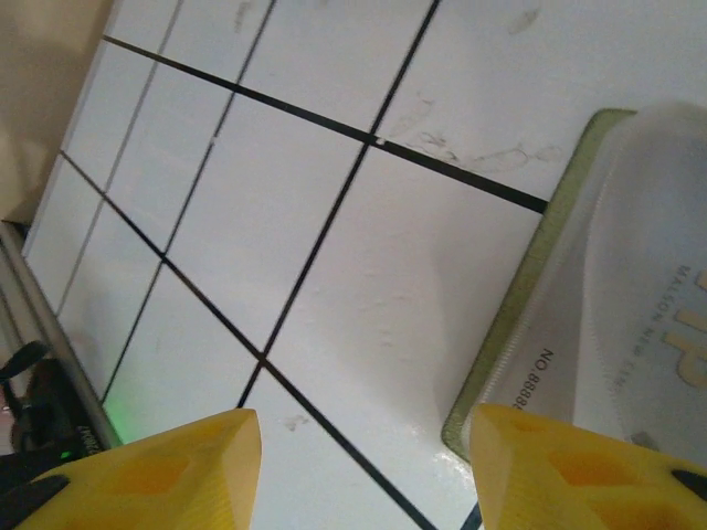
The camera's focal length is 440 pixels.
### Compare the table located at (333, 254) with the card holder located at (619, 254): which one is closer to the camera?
The card holder.

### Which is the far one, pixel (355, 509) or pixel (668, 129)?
Pixel (355, 509).

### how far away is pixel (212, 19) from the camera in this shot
9.9 inches.

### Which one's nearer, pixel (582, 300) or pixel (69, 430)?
Pixel (582, 300).

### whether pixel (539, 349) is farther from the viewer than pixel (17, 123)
No.

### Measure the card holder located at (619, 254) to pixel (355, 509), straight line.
4.5 inches.

